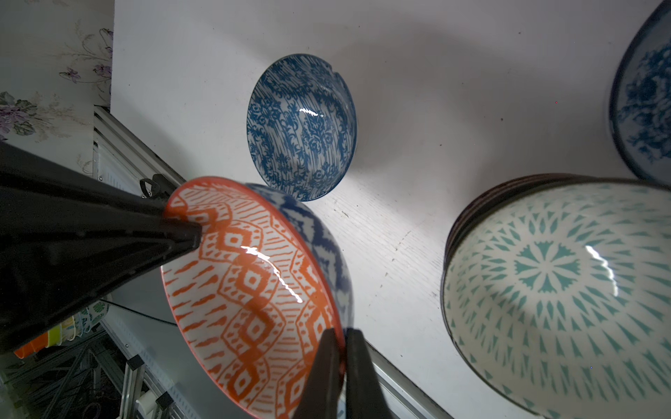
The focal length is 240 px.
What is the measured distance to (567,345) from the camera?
0.14 meters

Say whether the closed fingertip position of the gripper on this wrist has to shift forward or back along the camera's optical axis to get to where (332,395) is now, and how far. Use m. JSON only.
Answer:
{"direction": "back", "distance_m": 0.029}

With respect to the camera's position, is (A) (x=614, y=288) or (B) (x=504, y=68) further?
(B) (x=504, y=68)

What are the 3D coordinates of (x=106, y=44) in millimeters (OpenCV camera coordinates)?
(-421, -278, 427)

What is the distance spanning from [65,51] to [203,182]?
1.799ft

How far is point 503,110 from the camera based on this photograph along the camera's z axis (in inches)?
7.43

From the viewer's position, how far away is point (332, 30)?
23.5 centimetres

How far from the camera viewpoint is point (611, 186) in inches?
3.78

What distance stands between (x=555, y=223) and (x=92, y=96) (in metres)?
0.71

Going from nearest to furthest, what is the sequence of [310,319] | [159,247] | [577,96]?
[159,247]
[310,319]
[577,96]

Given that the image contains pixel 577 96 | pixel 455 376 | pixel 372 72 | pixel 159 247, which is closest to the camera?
pixel 159 247

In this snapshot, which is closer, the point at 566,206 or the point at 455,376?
the point at 566,206

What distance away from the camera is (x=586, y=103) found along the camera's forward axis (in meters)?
0.17

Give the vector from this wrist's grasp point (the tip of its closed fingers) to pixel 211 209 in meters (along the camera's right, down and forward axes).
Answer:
(-0.067, -0.050, 0.030)

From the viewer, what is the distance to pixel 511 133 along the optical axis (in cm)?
19.0

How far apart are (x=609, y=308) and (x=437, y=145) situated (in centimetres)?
14.9

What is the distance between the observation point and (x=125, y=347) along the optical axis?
0.63 metres

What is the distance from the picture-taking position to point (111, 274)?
0.11 m

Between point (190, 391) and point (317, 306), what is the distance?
1.960 feet

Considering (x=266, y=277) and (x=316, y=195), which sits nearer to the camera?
(x=266, y=277)

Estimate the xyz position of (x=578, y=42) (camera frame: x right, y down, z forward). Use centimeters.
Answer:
(16.8, -10.8, 16.4)

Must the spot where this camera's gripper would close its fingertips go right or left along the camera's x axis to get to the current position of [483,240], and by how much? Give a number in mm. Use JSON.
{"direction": "right", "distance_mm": 95}

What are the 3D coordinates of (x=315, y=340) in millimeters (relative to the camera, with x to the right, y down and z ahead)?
(-13, 71, 136)

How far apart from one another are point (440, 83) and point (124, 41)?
49.6 cm

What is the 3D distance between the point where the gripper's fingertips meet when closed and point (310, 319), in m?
0.05

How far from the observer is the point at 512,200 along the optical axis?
0.362 feet

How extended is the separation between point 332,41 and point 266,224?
19.6 centimetres
